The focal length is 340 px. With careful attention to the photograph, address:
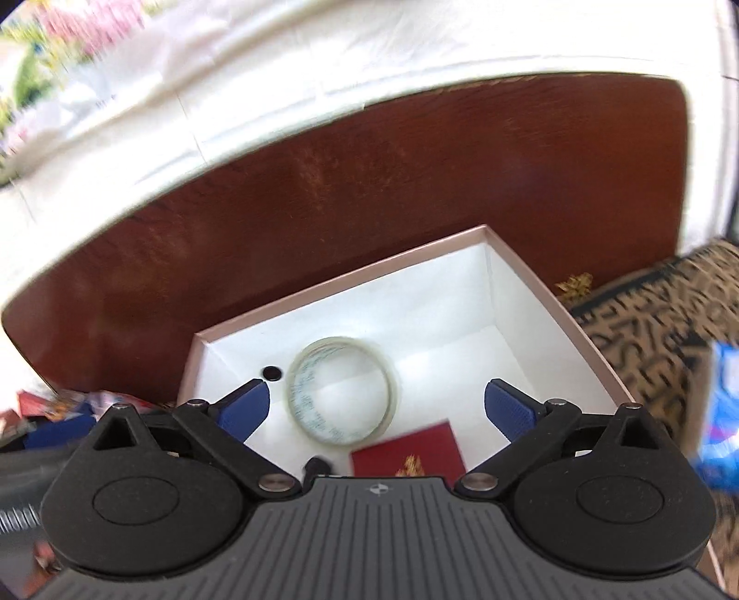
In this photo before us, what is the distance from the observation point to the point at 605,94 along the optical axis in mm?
212

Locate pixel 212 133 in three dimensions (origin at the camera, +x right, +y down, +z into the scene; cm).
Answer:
(-12.6, -12.6, 21.8)

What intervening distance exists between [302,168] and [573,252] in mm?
263

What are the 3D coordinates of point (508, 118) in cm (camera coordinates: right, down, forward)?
(9.8, -13.6, 22.2)

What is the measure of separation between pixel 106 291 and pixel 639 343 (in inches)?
19.22

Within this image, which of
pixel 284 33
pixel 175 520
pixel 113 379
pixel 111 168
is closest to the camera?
pixel 175 520

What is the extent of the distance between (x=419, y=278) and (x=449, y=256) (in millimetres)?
30

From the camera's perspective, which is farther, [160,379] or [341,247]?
[160,379]

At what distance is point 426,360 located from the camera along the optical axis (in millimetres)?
312

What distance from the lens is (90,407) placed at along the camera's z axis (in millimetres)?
235

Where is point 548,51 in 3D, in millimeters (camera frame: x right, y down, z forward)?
(150, -220, 220)

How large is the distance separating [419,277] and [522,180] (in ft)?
0.39

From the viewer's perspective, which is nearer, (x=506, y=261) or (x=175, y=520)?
(x=175, y=520)

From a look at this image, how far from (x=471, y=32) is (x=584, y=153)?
0.14 meters

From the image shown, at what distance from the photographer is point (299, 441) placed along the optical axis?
283mm

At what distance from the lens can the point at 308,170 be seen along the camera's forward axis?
0.23m

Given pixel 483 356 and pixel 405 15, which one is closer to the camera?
pixel 405 15

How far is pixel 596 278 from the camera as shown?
12.92 inches

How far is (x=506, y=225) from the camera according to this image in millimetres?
275

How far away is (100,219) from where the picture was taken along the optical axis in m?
0.21

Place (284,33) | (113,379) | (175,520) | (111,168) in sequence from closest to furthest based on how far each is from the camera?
(175,520) < (284,33) < (111,168) < (113,379)

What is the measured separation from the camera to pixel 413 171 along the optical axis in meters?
0.24

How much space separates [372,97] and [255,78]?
3.51 inches
